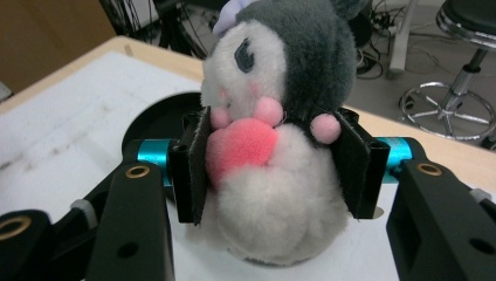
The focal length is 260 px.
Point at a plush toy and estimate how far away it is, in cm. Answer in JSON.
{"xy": [280, 68], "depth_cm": 9.2}
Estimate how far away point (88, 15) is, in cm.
148.7
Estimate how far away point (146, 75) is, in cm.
47.9
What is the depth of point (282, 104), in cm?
9.7
